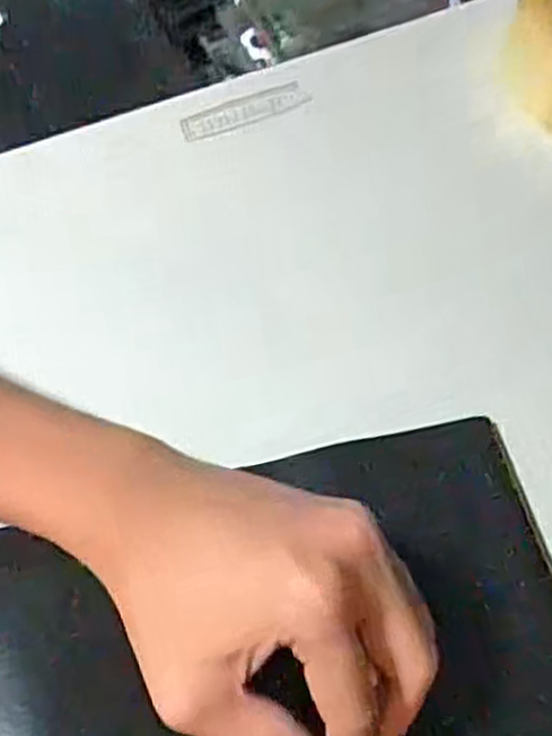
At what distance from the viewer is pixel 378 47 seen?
0.529 meters

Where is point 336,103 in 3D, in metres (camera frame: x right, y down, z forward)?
(0.035, -0.150, 0.515)

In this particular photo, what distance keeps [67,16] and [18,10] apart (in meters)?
0.050

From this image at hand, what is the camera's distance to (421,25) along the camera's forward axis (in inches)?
21.35

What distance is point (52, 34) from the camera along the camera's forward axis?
966 millimetres

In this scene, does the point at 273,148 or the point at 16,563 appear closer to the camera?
the point at 16,563

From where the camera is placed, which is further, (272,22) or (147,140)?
(272,22)

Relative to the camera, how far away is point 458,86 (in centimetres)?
51.7

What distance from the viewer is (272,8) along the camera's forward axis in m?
0.816

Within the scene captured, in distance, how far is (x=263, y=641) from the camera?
25.8 cm

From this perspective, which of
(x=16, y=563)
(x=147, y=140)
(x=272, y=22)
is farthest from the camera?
(x=272, y=22)

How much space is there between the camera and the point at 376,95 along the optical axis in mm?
517

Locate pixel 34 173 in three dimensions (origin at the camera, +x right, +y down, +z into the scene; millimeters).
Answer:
(-127, -100, 460)

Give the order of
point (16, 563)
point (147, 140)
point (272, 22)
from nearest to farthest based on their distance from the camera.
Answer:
point (16, 563)
point (147, 140)
point (272, 22)

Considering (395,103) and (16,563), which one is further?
(395,103)

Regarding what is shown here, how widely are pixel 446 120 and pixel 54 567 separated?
0.335 metres

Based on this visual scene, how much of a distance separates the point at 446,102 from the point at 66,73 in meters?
0.614

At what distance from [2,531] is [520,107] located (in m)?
0.366

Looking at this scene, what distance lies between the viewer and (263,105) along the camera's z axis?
0.507 metres

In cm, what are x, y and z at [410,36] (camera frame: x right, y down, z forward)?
(7.9, -19.2, 53.5)

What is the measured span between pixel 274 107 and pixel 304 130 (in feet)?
0.071

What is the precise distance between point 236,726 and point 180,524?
0.234ft

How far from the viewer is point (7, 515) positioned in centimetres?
31.0
